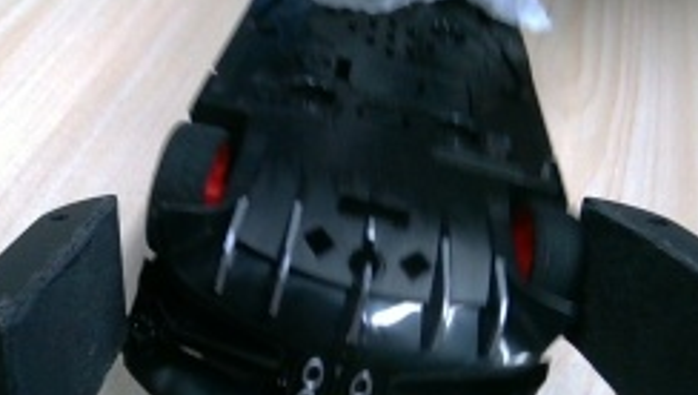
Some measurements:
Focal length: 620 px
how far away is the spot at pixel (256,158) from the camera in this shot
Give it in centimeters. Estimated at 8.5 cm.
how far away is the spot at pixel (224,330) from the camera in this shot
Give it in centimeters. Estimated at 7.9 cm.
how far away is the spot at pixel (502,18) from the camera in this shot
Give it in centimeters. Estimated at 14.7 cm.
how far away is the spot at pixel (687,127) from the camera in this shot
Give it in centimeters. Estimated at 19.3 cm.
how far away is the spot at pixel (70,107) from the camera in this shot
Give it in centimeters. Estimated at 15.1 cm.
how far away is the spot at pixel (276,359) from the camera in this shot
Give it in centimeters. Estimated at 7.8 cm.
